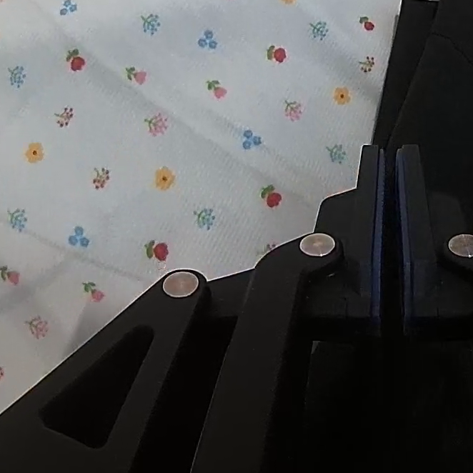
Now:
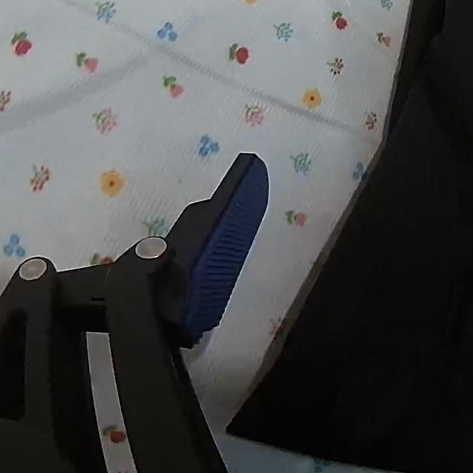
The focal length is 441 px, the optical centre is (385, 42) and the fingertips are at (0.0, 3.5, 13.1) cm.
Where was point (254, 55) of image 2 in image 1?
[174, 250]
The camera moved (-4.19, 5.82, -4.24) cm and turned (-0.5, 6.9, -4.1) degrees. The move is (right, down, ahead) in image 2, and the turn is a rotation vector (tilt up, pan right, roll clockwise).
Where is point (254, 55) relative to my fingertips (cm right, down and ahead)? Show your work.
In image 1: (174, 250)
Lens distortion: too large to triangulate
Estimated depth ~ 15.4 cm
Right of the camera = (x - centre x) * depth / focal length = (254 - 385) * 15.4 / 441 = -4.6 cm
Down from the camera = (y - centre y) * depth / focal length = (55 - 42) * 15.4 / 441 = 0.5 cm
Offset = (right, down, depth) - fingertips = (-4.6, 0.5, 15.4) - (0.0, 3.5, 13.1) = (-4.6, -3.0, 2.3) cm
Between the fingers? no
